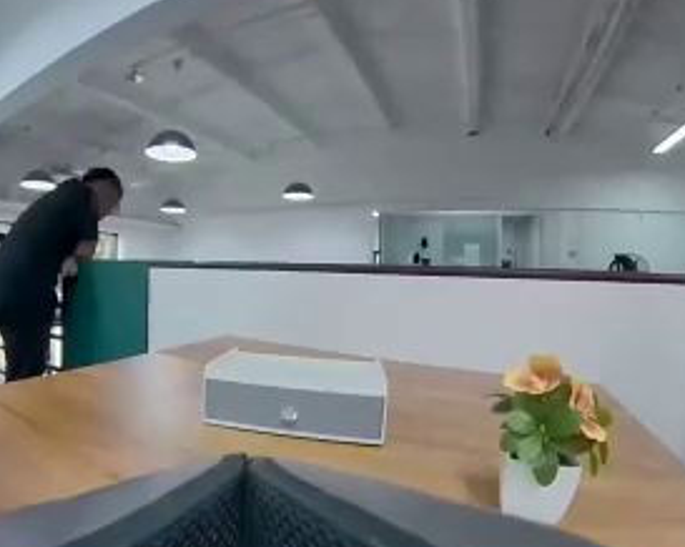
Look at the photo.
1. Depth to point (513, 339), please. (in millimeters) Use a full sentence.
From where the picture was taken, point (513, 339) is about 908 millimeters away.
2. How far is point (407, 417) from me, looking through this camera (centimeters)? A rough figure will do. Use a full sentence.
Looking through the camera, point (407, 417) is about 59 centimeters away.
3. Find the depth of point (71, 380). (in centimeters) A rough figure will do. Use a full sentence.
Along the camera's viewing axis, point (71, 380) is 55 centimeters out.
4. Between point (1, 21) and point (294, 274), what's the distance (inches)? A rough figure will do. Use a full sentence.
A string stretched from point (1, 21) to point (294, 274) would measure 129 inches.
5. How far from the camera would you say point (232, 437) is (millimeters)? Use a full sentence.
Point (232, 437) is at a depth of 452 millimeters.
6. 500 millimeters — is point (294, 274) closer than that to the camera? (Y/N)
N
